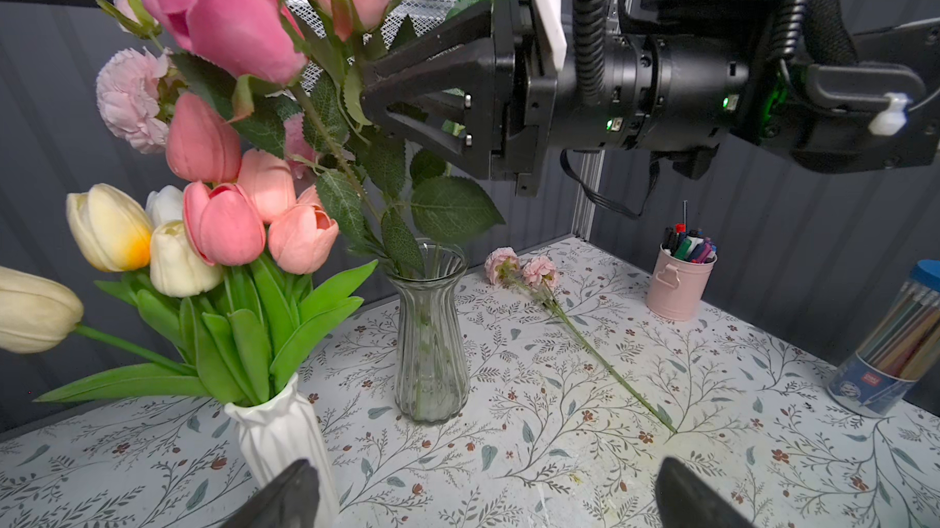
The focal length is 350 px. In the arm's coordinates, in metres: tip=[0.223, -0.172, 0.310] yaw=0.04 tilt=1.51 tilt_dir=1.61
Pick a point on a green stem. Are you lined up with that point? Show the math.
Green stem: at (82, 329)
Where the gripper would land, going straight down: below the image
Gap right in the image ≈ -0.216 m
Gap up in the image ≈ 0.093 m
Image right, in the arm's axes = (cos(yaw), sin(yaw)) = (cos(0.04), sin(0.04)) = (0.999, 0.040)
Image up, in the arm's axes = (-sin(yaw), cos(yaw)) = (-0.040, 0.999)
Move = gap right × image right + gap up × image up = -0.216 × (0.999, 0.040) + 0.093 × (-0.040, 0.999) = (-0.220, 0.084) m
New position = tip + move = (0.223, -0.172) + (-0.220, 0.084) = (0.003, -0.088) m
Distance to move = √((-0.220)² + 0.084²) = 0.235 m
Lined up (within 0.02 m)? 0.235 ≥ 0.02, so no
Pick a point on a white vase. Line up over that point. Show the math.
White vase: at (278, 426)
Where the gripper would land, going straight down: below the image
Gap right in the image ≈ -0.159 m
Gap up in the image ≈ 0.124 m
Image right, in the arm's axes = (cos(yaw), sin(yaw)) = (cos(0.04), sin(0.04)) = (0.999, 0.040)
Image up, in the arm's axes = (-sin(yaw), cos(yaw)) = (-0.040, 0.999)
Move = gap right × image right + gap up × image up = -0.159 × (0.999, 0.040) + 0.124 × (-0.040, 0.999) = (-0.164, 0.118) m
New position = tip + move = (0.223, -0.172) + (-0.164, 0.118) = (0.059, -0.054) m
Distance to move = √((-0.164)² + 0.118²) = 0.202 m
Lined up to begin with (within 0.02 m)? 0.202 ≥ 0.02, so no
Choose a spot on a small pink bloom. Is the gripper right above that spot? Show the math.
Small pink bloom: at (134, 70)
Where the gripper would land, going straight down: below the image
Gap right in the image ≈ -0.258 m
Gap up in the image ≈ 0.236 m
Image right, in the arm's axes = (cos(yaw), sin(yaw)) = (cos(0.04), sin(0.04)) = (0.999, 0.040)
Image up, in the arm's axes = (-sin(yaw), cos(yaw)) = (-0.040, 0.999)
Move = gap right × image right + gap up × image up = -0.258 × (0.999, 0.040) + 0.236 × (-0.040, 0.999) = (-0.267, 0.225) m
New position = tip + move = (0.223, -0.172) + (-0.267, 0.225) = (-0.044, 0.053) m
Distance to move = √((-0.267)² + 0.225²) = 0.349 m
Lined up (within 0.02 m)? 0.349 ≥ 0.02, so no
